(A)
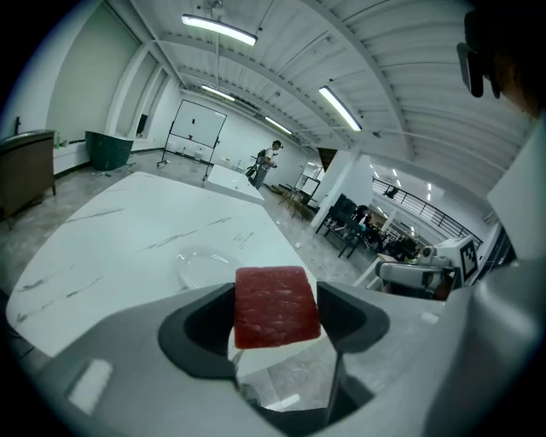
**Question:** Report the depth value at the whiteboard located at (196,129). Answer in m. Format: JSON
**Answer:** {"answer_m": 2.60}

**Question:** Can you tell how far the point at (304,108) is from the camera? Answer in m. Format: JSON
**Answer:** {"answer_m": 2.99}

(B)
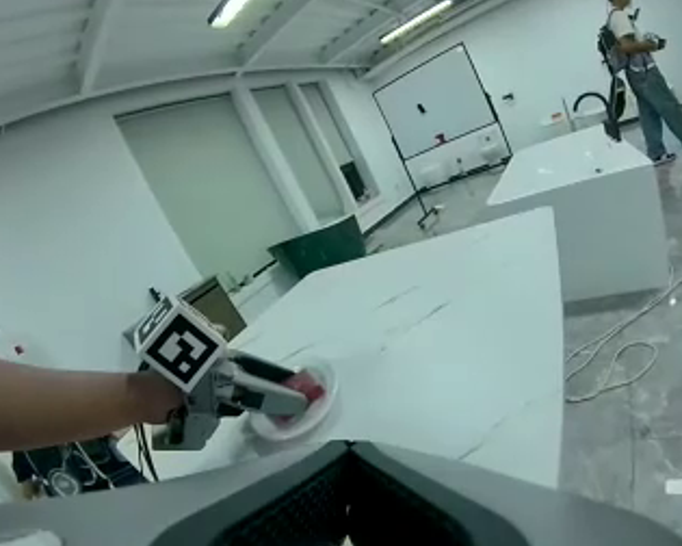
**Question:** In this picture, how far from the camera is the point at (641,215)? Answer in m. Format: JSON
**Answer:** {"answer_m": 1.09}

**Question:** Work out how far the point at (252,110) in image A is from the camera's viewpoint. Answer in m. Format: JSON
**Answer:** {"answer_m": 4.17}

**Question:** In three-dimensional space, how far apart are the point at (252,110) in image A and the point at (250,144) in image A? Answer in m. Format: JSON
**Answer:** {"answer_m": 1.42}

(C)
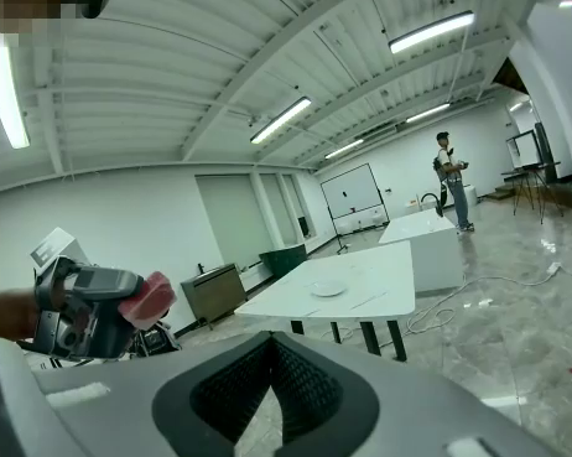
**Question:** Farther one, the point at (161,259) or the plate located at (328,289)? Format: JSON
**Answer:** {"answer": "point at (161,259)"}

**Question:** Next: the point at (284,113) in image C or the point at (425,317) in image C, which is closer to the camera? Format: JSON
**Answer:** {"answer": "point at (425,317) in image C"}

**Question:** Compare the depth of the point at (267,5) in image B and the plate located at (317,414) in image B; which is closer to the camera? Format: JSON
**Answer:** {"answer": "plate located at (317,414) in image B"}

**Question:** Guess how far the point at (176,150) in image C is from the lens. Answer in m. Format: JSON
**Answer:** {"answer_m": 3.01}

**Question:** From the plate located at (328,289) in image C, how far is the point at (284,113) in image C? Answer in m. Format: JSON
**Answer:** {"answer_m": 2.78}

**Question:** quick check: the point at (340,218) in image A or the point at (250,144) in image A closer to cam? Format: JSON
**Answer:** {"answer": "point at (340,218) in image A"}

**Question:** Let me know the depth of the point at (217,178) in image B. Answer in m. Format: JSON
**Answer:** {"answer_m": 3.62}

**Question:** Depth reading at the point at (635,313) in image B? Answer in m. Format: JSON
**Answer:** {"answer_m": 1.12}

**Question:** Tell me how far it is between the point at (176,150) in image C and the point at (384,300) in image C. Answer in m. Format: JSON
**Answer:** {"answer_m": 3.78}

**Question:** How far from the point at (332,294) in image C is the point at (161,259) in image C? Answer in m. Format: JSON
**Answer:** {"answer_m": 2.94}

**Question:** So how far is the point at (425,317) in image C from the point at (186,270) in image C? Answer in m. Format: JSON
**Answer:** {"answer_m": 3.27}

